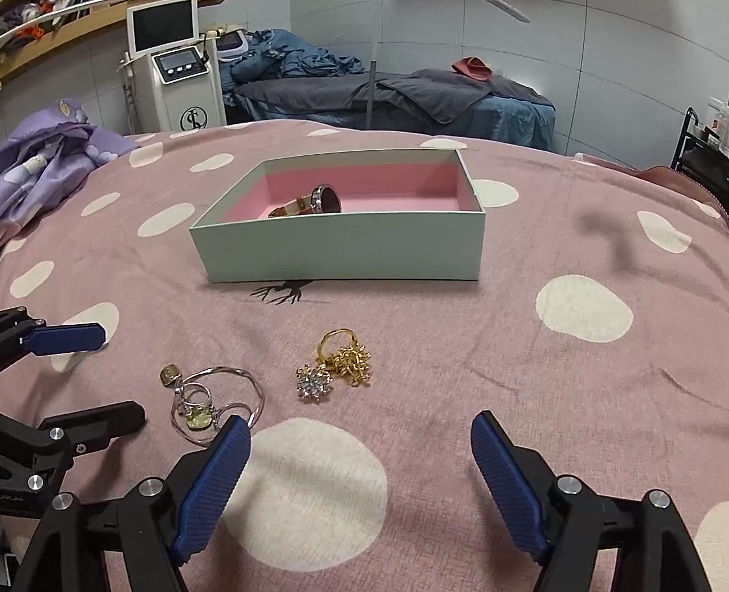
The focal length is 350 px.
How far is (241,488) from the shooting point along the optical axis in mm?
115

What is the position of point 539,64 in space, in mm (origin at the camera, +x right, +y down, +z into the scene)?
(702, -956, 1038)

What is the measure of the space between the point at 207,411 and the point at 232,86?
2.077m

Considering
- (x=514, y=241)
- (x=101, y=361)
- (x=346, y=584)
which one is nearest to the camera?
(x=346, y=584)

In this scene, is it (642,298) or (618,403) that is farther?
(642,298)

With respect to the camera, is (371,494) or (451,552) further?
(371,494)

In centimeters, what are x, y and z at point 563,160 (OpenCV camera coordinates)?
(28.0, -19.8, 40.5)

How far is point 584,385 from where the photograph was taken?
0.141 m

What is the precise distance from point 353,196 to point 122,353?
254 millimetres

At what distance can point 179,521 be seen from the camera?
0.190 ft

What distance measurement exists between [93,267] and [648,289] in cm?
48.7

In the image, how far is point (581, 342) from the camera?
16.3 centimetres

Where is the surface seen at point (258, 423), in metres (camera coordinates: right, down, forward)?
(-0.048, 0.057, 0.144)

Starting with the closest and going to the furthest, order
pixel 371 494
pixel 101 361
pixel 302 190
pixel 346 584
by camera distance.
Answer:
pixel 346 584
pixel 371 494
pixel 101 361
pixel 302 190

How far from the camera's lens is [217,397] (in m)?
0.158

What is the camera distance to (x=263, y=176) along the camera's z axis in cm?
33.3

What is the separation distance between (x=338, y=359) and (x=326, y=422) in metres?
0.036

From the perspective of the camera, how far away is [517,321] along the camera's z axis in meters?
0.184

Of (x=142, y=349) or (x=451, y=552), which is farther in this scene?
(x=142, y=349)

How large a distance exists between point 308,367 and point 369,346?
0.112ft

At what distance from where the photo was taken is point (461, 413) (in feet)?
0.458

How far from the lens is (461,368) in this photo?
162 mm

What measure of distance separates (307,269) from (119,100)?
6.405ft
